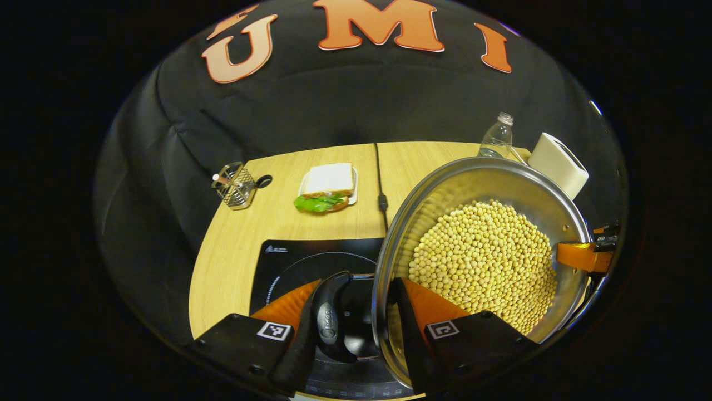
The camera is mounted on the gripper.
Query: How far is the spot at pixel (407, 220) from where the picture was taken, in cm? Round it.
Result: roughly 13 cm
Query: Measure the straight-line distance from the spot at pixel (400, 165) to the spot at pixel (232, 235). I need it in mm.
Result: roughly 470 mm
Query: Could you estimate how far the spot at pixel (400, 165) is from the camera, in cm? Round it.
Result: roughly 44 cm
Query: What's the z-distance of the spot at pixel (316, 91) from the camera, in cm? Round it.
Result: roughly 40 cm
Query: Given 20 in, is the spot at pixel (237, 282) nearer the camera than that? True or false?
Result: true
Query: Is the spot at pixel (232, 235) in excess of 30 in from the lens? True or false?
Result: false
